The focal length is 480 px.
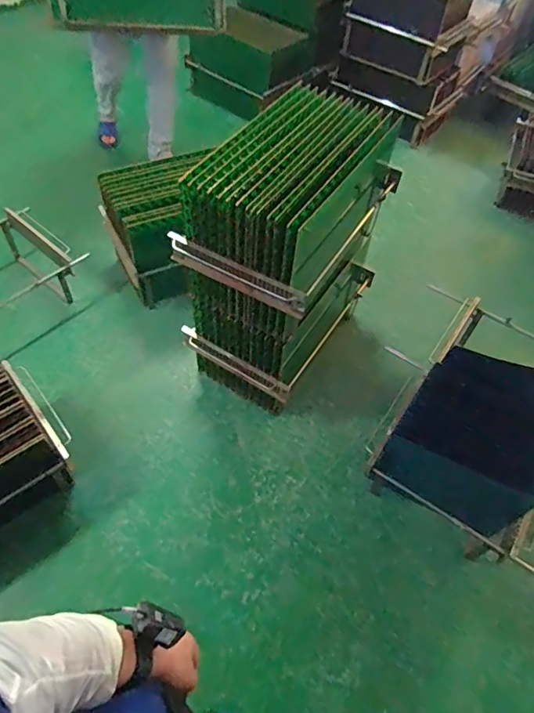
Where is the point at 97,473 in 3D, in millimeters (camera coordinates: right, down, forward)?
(-539, 372, 1535)

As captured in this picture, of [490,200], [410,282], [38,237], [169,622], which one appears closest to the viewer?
[169,622]

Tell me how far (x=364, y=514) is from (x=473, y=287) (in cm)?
136.8

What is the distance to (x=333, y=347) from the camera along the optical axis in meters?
1.90

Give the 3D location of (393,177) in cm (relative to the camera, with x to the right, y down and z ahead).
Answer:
(39.5, -55.9, 150.7)

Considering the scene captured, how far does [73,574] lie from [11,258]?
1336 millimetres

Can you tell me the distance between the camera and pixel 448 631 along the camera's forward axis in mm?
1392

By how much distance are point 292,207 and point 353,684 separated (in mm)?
1211

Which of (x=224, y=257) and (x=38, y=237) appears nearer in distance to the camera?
(x=224, y=257)

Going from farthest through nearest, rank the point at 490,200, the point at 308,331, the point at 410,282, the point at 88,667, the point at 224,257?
the point at 490,200 > the point at 410,282 > the point at 308,331 > the point at 224,257 > the point at 88,667

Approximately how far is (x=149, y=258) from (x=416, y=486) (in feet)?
4.00

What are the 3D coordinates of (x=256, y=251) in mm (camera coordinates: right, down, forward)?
(-26, -254, 1174)

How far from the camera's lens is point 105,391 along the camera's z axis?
1708mm

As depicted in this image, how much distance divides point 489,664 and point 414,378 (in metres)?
0.84

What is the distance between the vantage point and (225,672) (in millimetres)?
1279

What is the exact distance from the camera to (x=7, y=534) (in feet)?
4.55

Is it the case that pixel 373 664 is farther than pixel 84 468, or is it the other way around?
pixel 84 468

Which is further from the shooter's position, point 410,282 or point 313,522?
point 410,282

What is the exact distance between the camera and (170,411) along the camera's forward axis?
1692 millimetres

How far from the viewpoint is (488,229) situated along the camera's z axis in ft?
8.26

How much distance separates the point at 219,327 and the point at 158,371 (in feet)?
1.32

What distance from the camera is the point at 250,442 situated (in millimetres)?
1639

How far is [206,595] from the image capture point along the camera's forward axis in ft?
4.50
